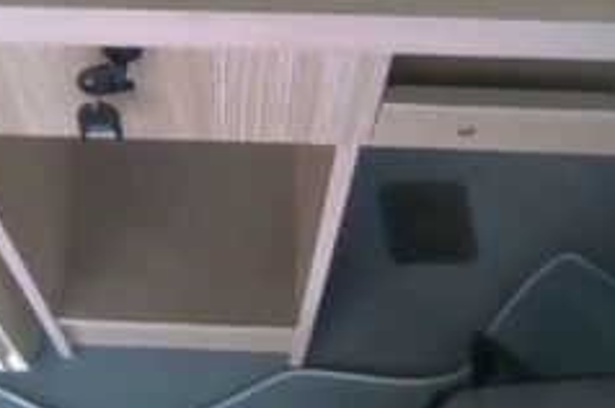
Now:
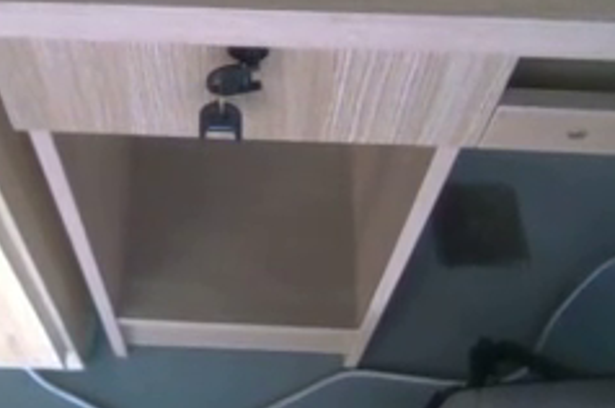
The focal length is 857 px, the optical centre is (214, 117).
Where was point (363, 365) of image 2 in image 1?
[308, 364]
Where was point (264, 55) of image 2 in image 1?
[137, 55]
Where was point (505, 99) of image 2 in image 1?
[387, 96]
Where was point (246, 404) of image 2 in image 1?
[191, 404]
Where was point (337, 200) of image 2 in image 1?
[281, 199]
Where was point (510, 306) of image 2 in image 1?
[457, 303]
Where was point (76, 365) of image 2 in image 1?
[20, 366]
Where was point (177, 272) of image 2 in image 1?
[119, 273]
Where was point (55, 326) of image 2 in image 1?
out of view
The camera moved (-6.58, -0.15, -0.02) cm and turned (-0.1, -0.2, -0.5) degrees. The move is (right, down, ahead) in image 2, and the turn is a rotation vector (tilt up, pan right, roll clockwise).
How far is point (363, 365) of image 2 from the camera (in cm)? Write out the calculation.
Same point in image 1: (308, 364)
Lens distortion: small
Corrected for the turn = (308, 364) rotated by (0.1, 0.2, 0.5) degrees = (309, 363)
Parallax in x = 309 − 363 = -54 px
Pixels from centre = 309 − 214 = 95 px
Depth = (focal length × move right − pixels from centre × move ahead) ÷ parallax = (857 × (-6.58) − 95 × (-0.02)) ÷ (-54) = (-5639.06 − (-1.9)) ÷ (-54) = -5637.16 ÷ (-54) = 104.4 cm
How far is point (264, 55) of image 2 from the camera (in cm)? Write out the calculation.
Same point in image 1: (137, 55)
Lens distortion: small
Corrected for the turn = (137, 55) rotated by (0.1, 0.2, 0.5) degrees = (141, 53)
Parallax in x = 141 − 264 = -123 px
Pixels from centre = 141 − 214 = -73 px
Depth = (focal length × move right − pixels from centre × move ahead) ÷ parallax = (857 × (-6.58) − (-73) × (-0.02)) ÷ (-123) = (-5639.06 − 1.46) ÷ (-123) = -5640.52 ÷ (-123) = 45.9 cm
